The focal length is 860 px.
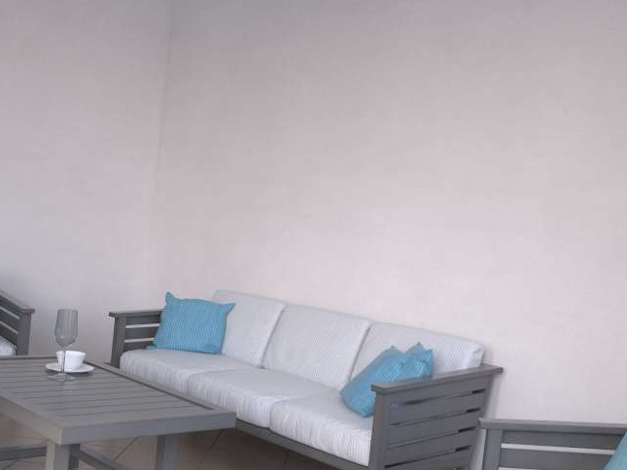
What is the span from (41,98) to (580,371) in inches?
150

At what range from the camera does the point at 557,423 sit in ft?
9.59

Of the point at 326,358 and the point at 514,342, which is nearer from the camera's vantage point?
the point at 514,342

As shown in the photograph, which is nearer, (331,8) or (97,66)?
(331,8)

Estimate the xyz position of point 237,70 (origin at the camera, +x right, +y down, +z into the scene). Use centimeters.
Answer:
(-49, -106, 564)

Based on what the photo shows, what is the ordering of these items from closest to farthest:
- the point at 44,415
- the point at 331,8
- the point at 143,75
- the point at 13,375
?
the point at 44,415, the point at 13,375, the point at 331,8, the point at 143,75

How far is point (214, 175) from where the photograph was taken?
575 centimetres

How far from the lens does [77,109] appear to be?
19.1ft

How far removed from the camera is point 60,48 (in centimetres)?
571

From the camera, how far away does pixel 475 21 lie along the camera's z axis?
13.9 ft

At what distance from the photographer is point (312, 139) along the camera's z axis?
506 cm

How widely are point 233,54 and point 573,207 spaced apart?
2734 millimetres

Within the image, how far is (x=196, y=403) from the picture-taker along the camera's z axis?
10.9 ft

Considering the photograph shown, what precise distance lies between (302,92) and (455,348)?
6.45 feet

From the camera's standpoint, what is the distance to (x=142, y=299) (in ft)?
20.5

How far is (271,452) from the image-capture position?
451 cm

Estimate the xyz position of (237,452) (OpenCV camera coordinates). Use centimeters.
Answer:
(-39, 113, 444)

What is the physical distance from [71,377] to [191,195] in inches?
98.7

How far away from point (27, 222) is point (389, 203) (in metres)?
2.50

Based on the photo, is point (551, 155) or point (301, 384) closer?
point (551, 155)

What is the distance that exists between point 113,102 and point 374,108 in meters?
2.15

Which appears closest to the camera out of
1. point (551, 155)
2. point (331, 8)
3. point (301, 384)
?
point (551, 155)

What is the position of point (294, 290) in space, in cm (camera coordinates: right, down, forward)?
(-11, 33, 509)
